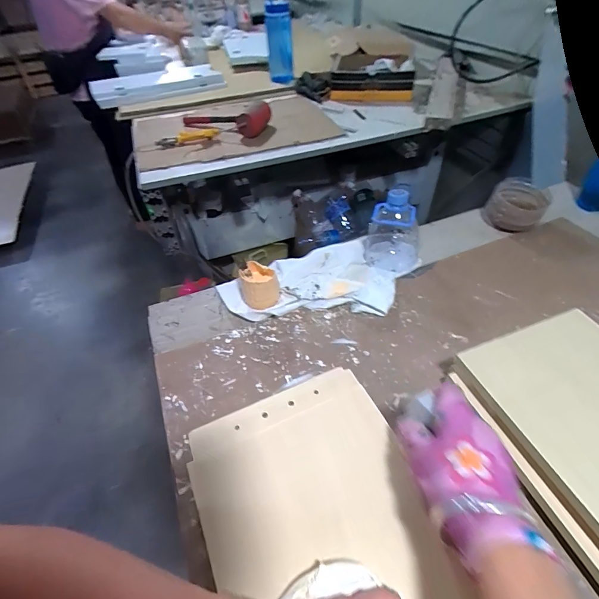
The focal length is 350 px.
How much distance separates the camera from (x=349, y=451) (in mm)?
335

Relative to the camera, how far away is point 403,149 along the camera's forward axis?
127.1cm

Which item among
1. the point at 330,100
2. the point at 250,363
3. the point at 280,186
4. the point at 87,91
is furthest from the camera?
the point at 87,91

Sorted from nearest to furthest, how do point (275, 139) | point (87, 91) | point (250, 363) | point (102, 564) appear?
1. point (102, 564)
2. point (250, 363)
3. point (275, 139)
4. point (87, 91)

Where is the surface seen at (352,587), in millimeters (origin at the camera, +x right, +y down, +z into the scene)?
(38, 209, 256)

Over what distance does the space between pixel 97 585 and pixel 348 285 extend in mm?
460

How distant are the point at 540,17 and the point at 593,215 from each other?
886 millimetres

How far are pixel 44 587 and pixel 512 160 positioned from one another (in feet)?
5.824

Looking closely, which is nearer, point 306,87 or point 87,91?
point 306,87

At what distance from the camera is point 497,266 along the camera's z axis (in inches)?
25.25

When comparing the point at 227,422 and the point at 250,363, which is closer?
the point at 227,422

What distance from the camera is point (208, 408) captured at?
46.6cm

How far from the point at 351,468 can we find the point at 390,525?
53 mm

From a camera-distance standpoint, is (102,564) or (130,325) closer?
(102,564)

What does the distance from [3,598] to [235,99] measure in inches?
63.54

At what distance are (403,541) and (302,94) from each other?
1536 mm

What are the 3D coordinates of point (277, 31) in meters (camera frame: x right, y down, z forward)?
(-0.087, -1.070, 1.407)

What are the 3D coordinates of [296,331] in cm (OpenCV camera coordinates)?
(-0.4, 5.0, 55.2)

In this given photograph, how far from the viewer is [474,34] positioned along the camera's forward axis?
130.4cm

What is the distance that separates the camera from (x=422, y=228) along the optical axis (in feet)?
2.384

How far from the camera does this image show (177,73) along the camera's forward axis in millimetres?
1593

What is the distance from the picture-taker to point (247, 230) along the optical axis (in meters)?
1.601

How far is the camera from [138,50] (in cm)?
172.1
